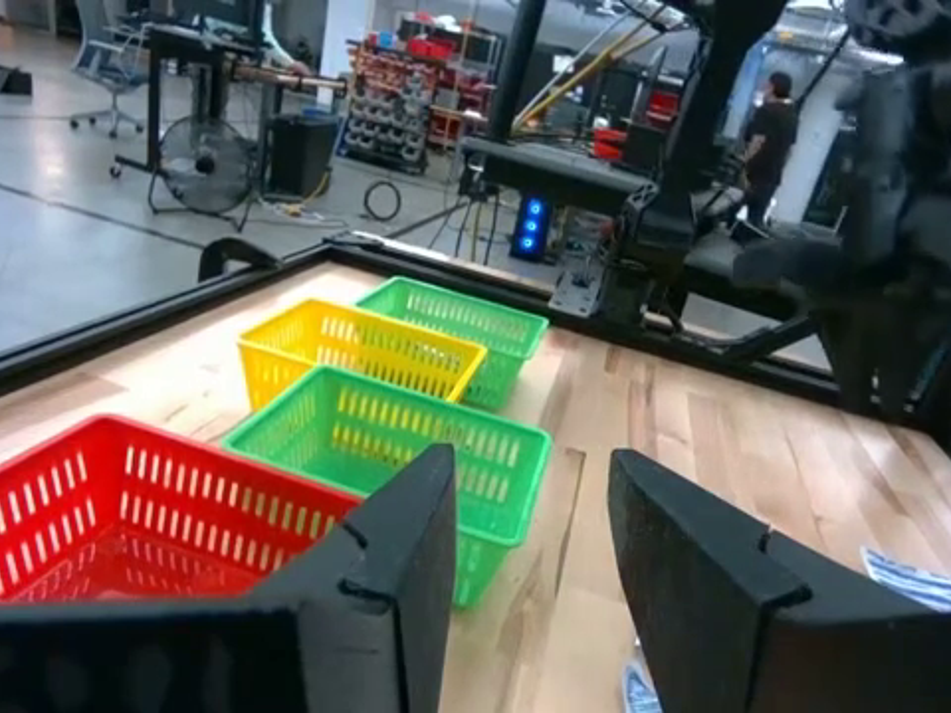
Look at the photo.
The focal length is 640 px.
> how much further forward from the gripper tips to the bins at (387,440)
32.7 centimeters
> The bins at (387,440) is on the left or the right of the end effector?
Left
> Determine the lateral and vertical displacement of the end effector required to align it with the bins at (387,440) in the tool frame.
8.0 centimeters left; 15.8 centimeters down
